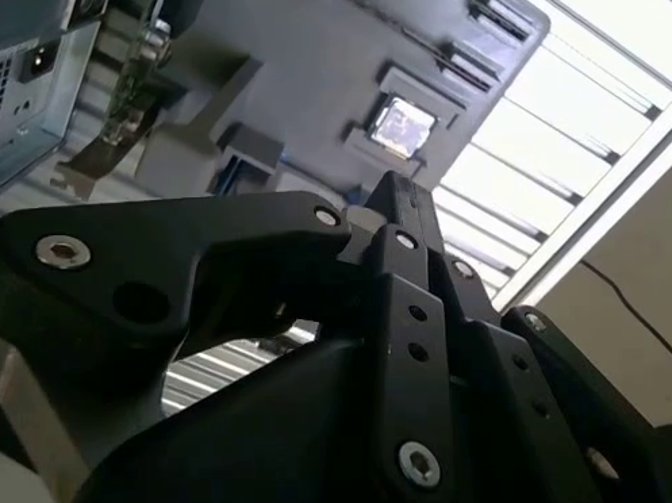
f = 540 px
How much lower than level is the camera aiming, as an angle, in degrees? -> Approximately 54°
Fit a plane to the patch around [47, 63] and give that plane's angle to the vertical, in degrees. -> Approximately 1°
